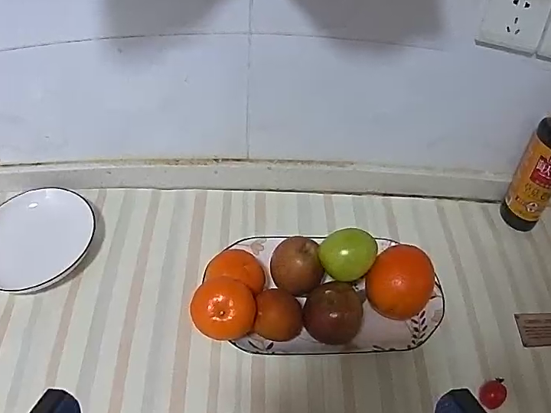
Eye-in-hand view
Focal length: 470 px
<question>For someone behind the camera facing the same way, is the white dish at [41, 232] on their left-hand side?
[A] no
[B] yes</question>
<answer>B</answer>
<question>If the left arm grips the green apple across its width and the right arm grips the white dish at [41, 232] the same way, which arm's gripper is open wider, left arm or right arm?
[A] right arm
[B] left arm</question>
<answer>A</answer>
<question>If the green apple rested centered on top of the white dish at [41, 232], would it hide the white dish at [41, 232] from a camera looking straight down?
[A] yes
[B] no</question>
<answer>B</answer>
